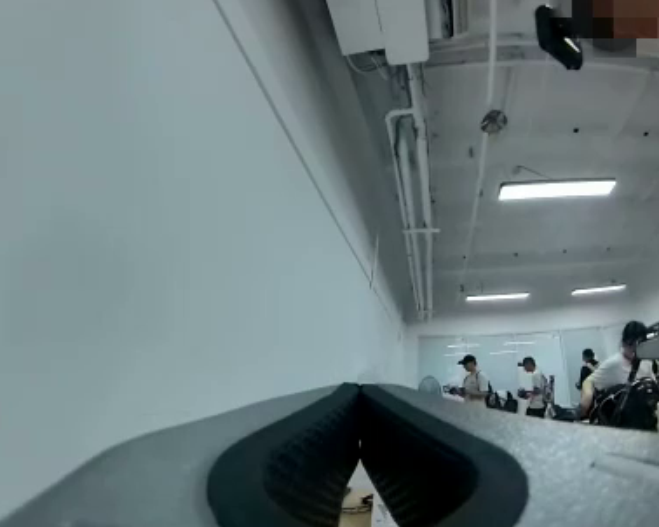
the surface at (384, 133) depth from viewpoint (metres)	2.561
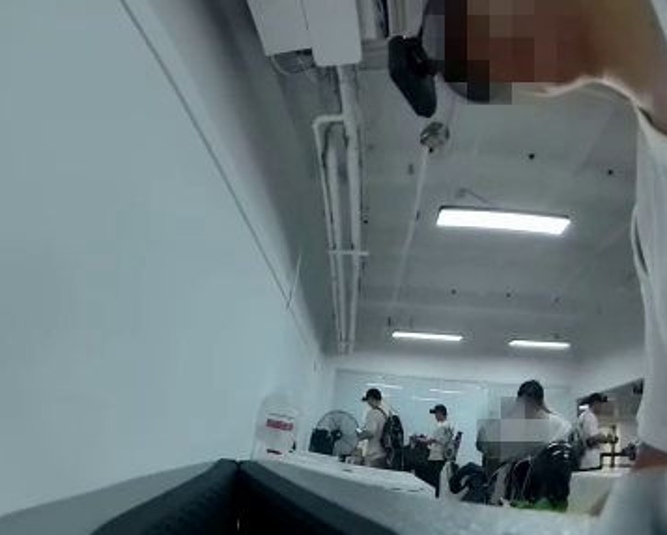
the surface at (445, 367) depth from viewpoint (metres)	5.762
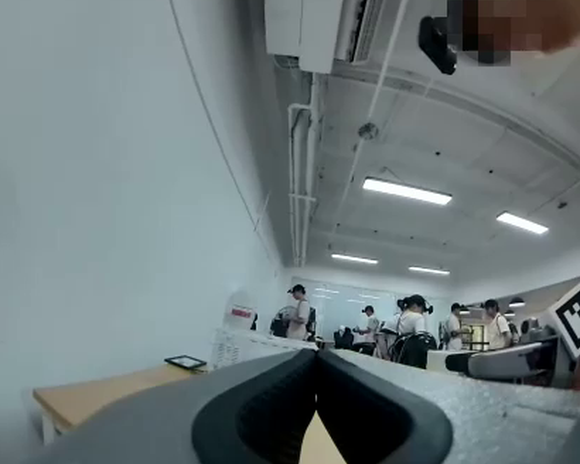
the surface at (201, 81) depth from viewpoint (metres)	1.032
